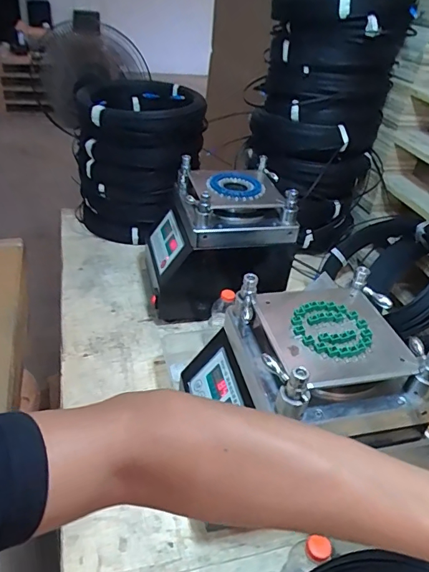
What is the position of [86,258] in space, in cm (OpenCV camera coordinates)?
(-31.7, -6.9, 110.6)

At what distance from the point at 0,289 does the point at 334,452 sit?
1324 millimetres

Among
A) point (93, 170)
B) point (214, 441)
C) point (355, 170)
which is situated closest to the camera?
point (214, 441)

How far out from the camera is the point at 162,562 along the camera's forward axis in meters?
0.584

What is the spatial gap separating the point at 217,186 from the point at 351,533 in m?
0.745

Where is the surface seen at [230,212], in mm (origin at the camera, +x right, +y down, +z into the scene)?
(31, -142, 862)

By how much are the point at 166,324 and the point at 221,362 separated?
1.038ft

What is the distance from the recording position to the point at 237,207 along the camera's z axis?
0.864m

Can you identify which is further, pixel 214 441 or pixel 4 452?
pixel 214 441

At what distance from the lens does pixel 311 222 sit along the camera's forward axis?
1.260m

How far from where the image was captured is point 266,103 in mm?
1137

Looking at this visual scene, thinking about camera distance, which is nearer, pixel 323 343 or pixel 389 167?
pixel 323 343

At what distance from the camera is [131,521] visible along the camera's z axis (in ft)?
2.045

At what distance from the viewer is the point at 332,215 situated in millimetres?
1225

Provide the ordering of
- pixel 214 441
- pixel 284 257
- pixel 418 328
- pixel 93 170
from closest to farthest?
pixel 214 441 → pixel 418 328 → pixel 284 257 → pixel 93 170

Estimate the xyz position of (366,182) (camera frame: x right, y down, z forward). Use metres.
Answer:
(0.416, -0.283, 1.217)

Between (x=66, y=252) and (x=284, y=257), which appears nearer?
(x=284, y=257)

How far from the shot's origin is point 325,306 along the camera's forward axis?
0.607 meters

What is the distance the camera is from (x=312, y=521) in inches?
10.14

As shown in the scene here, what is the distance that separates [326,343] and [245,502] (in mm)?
317

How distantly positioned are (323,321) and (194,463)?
36.7 centimetres

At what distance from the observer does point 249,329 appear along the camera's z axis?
2.078ft

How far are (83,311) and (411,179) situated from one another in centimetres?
91.0
